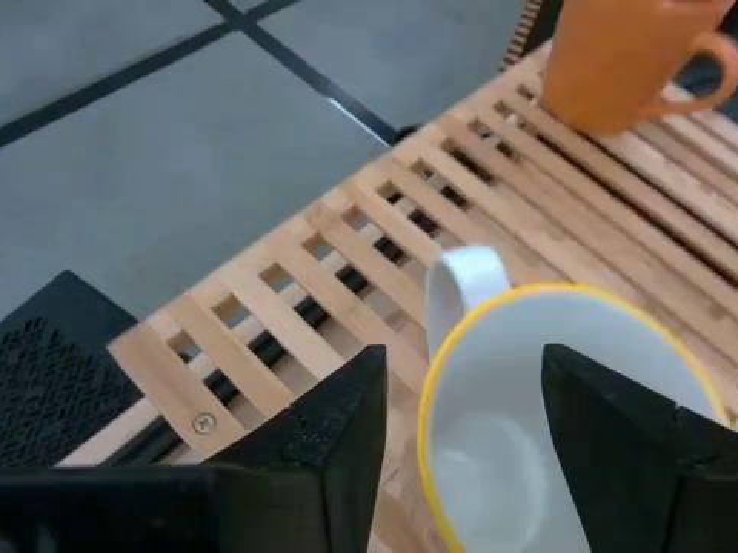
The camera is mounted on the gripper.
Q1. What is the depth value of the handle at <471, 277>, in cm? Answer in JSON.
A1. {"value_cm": 17.7}

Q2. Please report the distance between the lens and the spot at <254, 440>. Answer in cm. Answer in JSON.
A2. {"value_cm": 6.6}

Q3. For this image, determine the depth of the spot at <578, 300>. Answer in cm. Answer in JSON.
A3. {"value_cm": 15.1}

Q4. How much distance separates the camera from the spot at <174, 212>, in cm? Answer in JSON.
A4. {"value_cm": 146.7}

